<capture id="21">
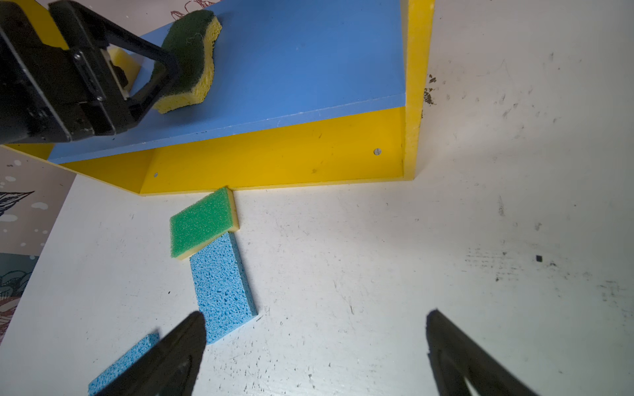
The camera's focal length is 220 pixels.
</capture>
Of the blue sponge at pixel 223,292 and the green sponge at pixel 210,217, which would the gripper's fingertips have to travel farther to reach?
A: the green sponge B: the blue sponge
A
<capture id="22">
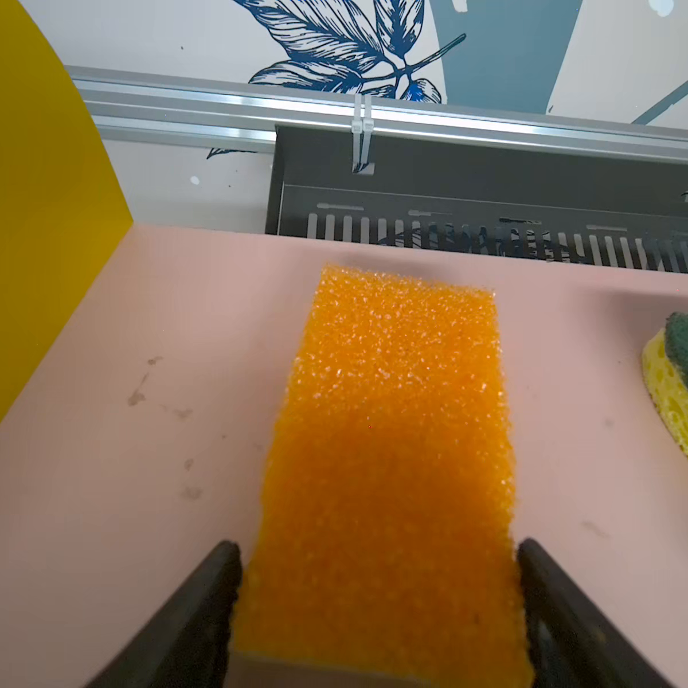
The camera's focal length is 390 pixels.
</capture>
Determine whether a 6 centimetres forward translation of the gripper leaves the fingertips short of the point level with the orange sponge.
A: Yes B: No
B
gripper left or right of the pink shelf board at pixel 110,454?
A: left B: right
B
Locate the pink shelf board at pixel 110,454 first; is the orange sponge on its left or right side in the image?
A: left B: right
B
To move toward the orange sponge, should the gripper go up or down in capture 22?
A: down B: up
B
